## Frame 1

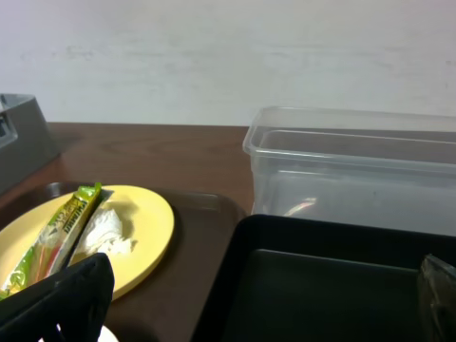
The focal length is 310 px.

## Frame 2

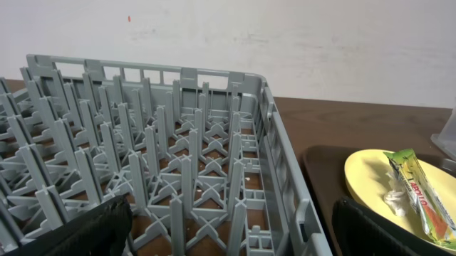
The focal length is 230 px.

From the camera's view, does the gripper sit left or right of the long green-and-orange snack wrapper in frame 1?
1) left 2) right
2
